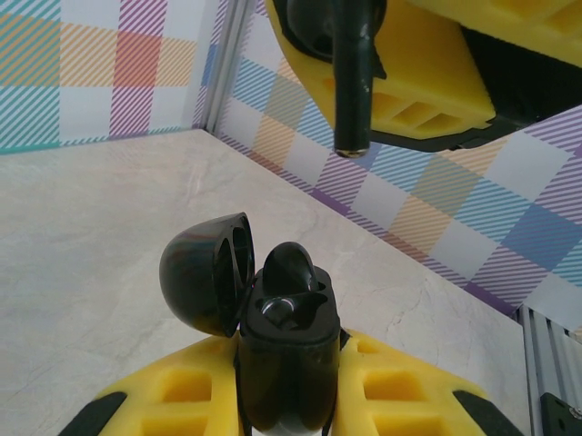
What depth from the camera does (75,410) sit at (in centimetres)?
25.6

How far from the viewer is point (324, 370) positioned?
0.06 metres

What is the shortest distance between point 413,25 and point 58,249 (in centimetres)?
40.3

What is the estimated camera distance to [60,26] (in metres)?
0.48

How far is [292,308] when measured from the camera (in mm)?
75

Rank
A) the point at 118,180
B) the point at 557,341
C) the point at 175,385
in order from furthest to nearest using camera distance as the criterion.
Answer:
the point at 557,341, the point at 118,180, the point at 175,385

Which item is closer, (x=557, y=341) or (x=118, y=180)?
(x=118, y=180)

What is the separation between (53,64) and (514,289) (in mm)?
819

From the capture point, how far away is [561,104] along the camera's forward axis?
3.83 inches

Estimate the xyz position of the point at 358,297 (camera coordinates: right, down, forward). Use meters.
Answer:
(0.098, 0.106, 0.481)

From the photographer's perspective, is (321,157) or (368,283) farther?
(321,157)

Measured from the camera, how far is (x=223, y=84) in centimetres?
78.3

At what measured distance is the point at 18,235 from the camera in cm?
36.8

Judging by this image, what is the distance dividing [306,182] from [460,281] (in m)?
0.36

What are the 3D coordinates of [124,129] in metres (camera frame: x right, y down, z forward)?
(-0.298, -0.166, 0.655)

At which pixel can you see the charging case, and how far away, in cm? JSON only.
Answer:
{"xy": [289, 363], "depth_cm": 6.1}

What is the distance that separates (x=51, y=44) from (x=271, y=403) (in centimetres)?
59.1

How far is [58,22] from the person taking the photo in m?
0.48
